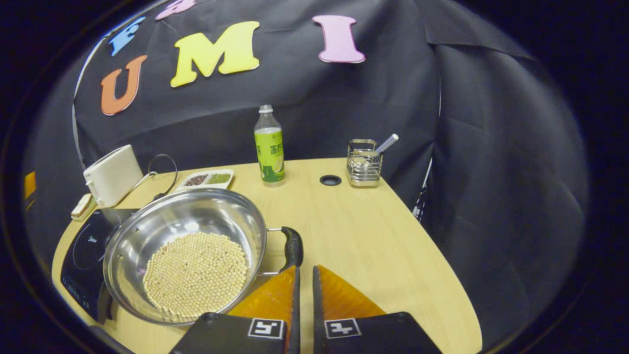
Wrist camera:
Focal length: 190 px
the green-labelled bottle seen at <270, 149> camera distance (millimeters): 420
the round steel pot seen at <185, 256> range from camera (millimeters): 221
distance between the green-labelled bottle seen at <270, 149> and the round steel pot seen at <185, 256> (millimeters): 305
